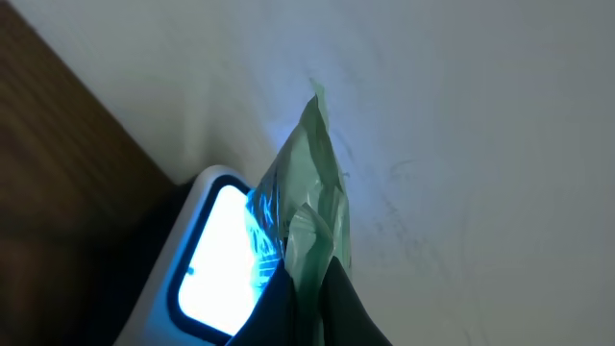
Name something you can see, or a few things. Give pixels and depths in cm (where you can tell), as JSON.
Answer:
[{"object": "packet", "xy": [312, 192]}, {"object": "glowing scanner", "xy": [208, 264], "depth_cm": 15.7}]

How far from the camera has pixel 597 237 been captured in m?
0.208

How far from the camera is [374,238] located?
0.796 feet

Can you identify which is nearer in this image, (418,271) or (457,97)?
(457,97)

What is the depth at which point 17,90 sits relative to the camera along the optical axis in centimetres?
18.0

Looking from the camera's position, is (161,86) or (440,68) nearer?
(440,68)

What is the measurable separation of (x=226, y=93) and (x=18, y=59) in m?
0.124

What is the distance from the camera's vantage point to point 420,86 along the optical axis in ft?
0.571

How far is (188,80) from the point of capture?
0.651ft

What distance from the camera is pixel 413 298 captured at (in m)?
0.272

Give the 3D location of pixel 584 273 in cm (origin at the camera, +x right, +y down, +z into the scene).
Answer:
(20.4, 7.4, 22.5)

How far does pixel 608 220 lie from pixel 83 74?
36.3cm

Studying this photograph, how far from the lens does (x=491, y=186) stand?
0.201 meters

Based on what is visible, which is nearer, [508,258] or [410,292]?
[508,258]

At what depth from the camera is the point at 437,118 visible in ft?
0.598

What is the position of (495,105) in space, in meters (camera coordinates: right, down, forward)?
(0.107, -0.037, 0.174)

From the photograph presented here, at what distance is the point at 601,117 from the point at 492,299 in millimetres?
160

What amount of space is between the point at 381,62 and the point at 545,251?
18.2 centimetres
